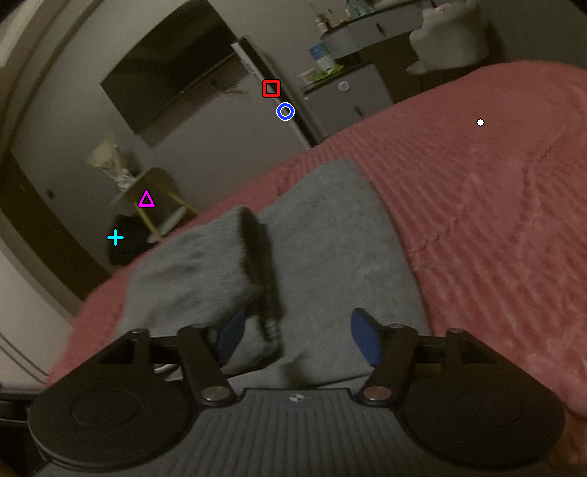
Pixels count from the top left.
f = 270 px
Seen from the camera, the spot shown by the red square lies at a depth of one hundred forty-one centimetres.
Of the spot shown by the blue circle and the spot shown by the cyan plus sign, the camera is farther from the spot shown by the cyan plus sign.
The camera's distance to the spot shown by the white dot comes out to thirty centimetres.
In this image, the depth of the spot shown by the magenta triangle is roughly two hundred seven centimetres.
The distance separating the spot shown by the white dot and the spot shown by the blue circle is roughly one hundred forty-one centimetres.
